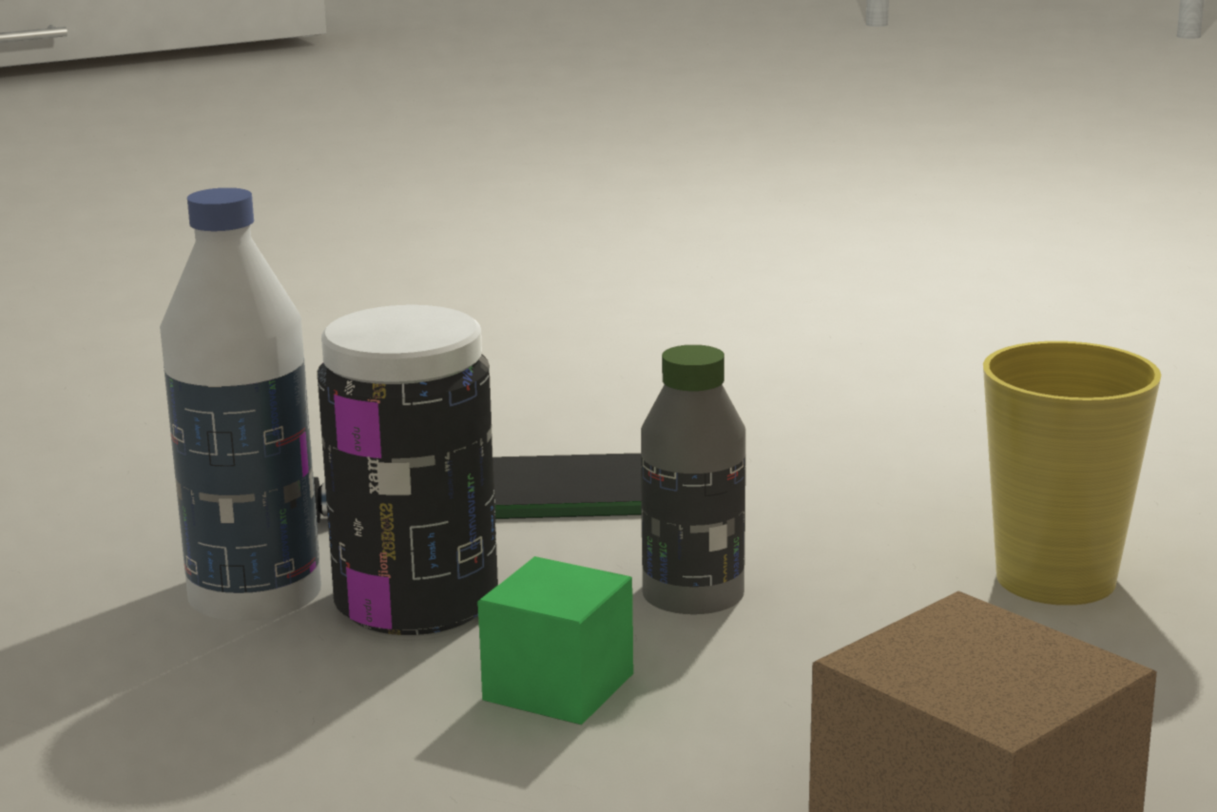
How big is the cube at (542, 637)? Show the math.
Real size ≈ 7.4 cm
Endpoints: (479, 624), (632, 656)
Size in pixels = √((632 - 479)² + (656 - 624)²) = 156 px
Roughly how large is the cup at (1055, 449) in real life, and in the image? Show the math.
Real size ≈ 13.2 cm
Endpoints: (1026, 598), (1077, 341)
Size in pixels = √((1077 - 1026)² + (598 - 341)²) = 262 px
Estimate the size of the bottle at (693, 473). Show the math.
Real size ≈ 13.2 cm
Endpoints: (693, 344), (693, 613)
Size in pixels = 613 - 344 = 269 px
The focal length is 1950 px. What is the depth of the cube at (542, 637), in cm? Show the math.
Distance from the camera = focal length × real size / size in pixels = 1950 × 7.4 / 156 = 92.5 cm
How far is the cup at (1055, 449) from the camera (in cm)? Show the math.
Distance from the camera = focal length × real size / size in pixels = 1950 × 13.2 / 262 = 98.2 cm
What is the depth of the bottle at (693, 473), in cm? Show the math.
Distance from the camera = focal length × real size / size in pixels = 1950 × 13.2 / 269 = 95.7 cm
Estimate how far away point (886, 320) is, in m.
1.369
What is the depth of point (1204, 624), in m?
0.935
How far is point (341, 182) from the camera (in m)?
1.760
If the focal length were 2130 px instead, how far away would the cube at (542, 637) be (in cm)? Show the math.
Distance from the camera = focal length × real size / size in pixels = 2130 × 7.4 / 156 = 101.0 cm
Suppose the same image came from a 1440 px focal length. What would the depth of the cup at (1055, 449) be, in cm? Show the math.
Distance from the camera = focal length × real size / size in pixels = 1440 × 13.2 / 262 = 72.5 cm
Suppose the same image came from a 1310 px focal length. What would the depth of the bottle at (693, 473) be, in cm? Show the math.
Distance from the camera = focal length × real size / size in pixels = 1310 × 13.2 / 269 = 64.3 cm
